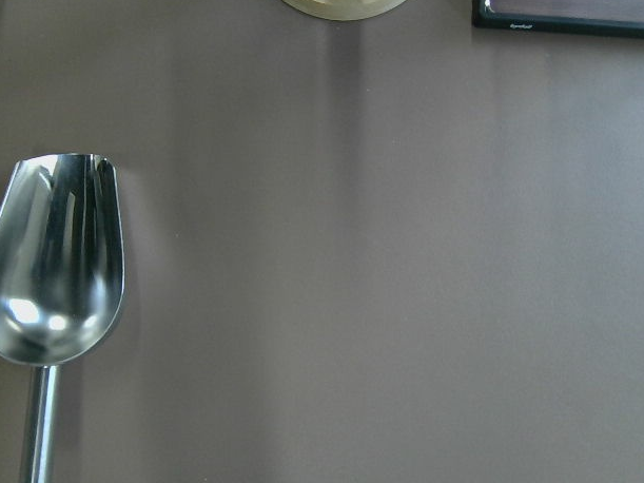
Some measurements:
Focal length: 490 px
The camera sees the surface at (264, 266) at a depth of 35 cm.
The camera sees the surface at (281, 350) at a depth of 35 cm.
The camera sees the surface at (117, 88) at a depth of 35 cm.
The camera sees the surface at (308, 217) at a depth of 35 cm.
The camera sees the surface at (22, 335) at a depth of 32 cm.
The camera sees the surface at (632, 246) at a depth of 35 cm.
